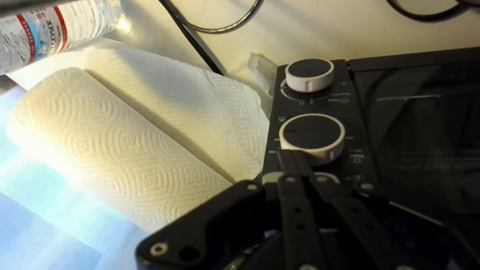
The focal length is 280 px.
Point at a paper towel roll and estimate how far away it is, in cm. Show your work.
Pixel: (77, 128)
Edge pixels: (88, 190), (143, 117)
Size in pixels = sqrt((143 - 88)^2 + (190 - 117)^2) = 91 px
Real size: about 10.9 cm
Depth = focal length * real size / size in pixels = 280 * 10.9 / 91 = 33.5 cm
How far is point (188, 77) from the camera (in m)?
0.310
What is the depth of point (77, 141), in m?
0.319
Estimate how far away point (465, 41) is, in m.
0.262
